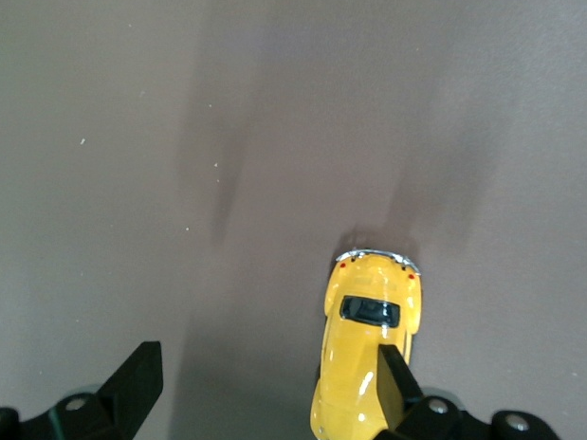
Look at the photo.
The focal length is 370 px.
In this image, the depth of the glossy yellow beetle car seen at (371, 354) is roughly 0.163 m.
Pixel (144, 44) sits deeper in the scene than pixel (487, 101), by 0.045 m.
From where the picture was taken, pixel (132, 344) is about 0.244 m away.
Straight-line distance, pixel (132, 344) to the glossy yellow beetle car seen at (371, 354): 0.165 m.
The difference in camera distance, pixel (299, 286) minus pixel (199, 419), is -0.034 m.
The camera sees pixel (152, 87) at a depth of 0.211 m.
